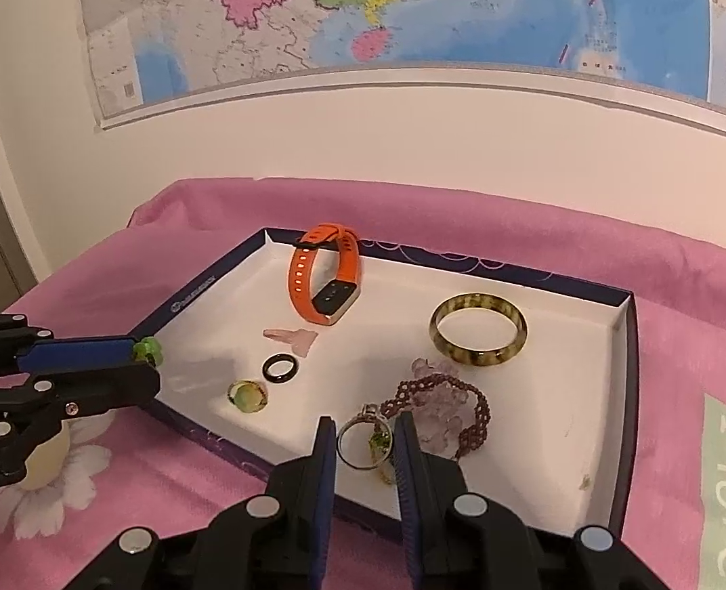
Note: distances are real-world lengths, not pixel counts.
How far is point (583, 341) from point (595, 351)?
0.011 metres

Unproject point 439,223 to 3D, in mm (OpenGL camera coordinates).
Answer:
(66, 62, -352)

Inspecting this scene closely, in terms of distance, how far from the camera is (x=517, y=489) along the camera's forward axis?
0.551ft

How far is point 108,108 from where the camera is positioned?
52.6cm

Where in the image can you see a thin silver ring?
(359, 439)

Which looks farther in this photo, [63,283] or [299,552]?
[63,283]

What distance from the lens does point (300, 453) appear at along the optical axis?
0.656 feet

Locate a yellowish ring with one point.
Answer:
[247, 395]

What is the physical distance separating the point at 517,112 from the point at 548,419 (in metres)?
0.233

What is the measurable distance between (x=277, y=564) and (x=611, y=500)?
14.8 cm

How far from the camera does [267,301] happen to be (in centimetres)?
31.3

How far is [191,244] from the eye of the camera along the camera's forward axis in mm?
423

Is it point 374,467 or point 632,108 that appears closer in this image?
point 374,467

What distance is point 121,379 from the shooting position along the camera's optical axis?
14.0 centimetres

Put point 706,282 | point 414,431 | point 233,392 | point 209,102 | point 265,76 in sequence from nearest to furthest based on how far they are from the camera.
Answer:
1. point 414,431
2. point 233,392
3. point 706,282
4. point 265,76
5. point 209,102

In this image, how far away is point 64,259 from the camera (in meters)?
0.965

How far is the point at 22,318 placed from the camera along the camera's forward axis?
0.500 ft

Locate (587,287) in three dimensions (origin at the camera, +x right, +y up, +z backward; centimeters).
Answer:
(14.6, 0.7, -24.2)

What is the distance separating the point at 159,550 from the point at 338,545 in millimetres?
116
